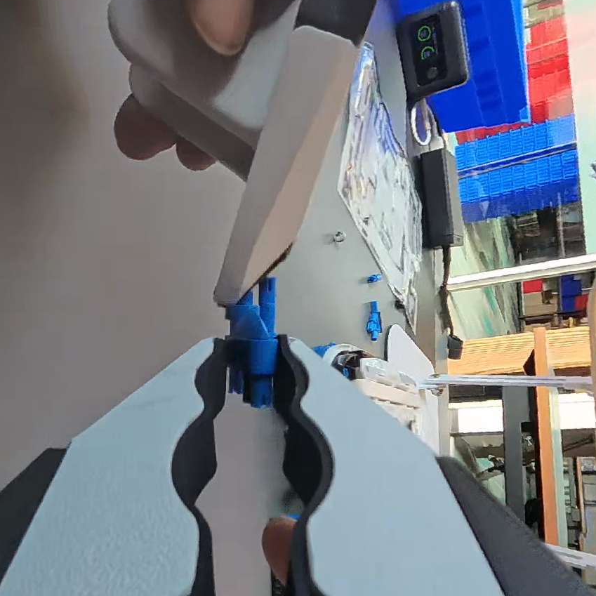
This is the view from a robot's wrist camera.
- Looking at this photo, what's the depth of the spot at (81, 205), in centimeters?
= 18.3
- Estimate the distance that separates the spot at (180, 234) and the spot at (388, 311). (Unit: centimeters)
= 28.0
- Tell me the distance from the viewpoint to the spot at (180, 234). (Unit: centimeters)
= 23.1
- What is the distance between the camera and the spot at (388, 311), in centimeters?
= 48.1
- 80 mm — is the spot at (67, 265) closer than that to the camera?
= no
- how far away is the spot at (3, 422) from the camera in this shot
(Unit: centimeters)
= 14.1
